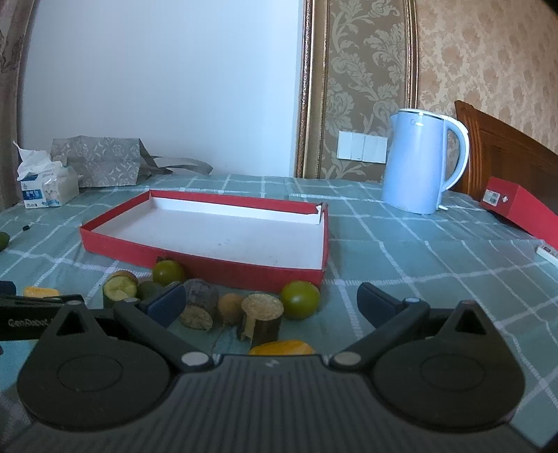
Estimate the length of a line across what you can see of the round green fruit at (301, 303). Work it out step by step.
Real size ≈ 3.5 cm
Endpoints: (297, 280), (304, 319)
Size in the image = √((304 − 297)² + (319 − 280)²) = 40 px
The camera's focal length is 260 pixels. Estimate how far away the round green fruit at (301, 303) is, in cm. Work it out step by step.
Distance from the camera = focal length × real size / size in the image = 260 × 3.5 / 40 = 22.8 cm
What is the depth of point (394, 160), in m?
0.549
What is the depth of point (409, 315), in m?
0.074
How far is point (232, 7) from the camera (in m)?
0.667
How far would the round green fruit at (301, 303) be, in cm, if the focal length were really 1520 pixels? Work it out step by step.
Distance from the camera = focal length × real size / size in the image = 1520 × 3.5 / 40 = 133.0 cm
